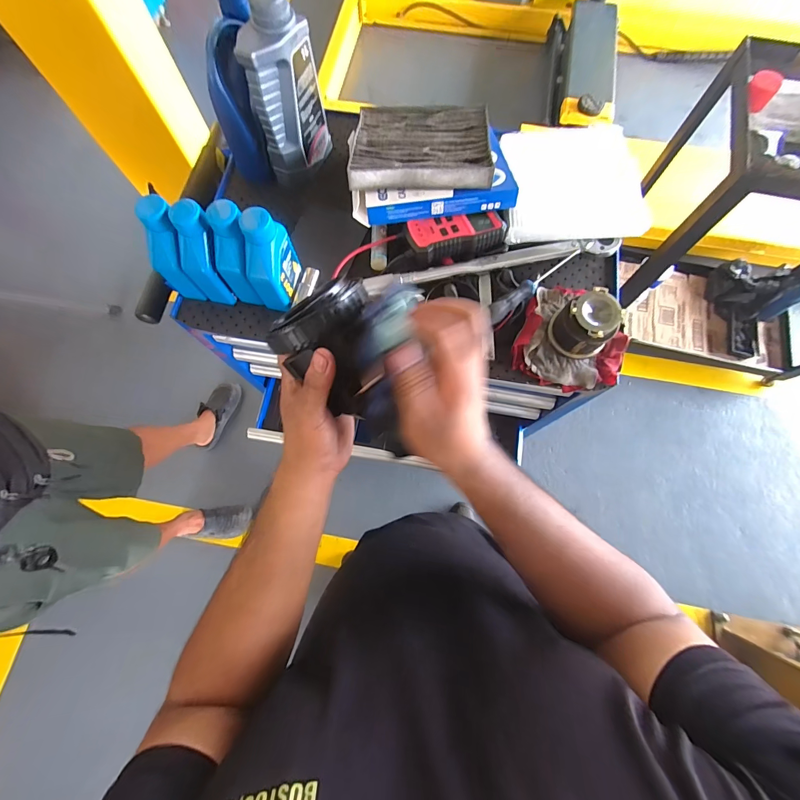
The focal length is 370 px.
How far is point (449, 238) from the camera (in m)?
0.54
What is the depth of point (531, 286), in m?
0.52
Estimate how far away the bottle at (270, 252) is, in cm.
50.1
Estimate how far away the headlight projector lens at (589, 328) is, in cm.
49.0
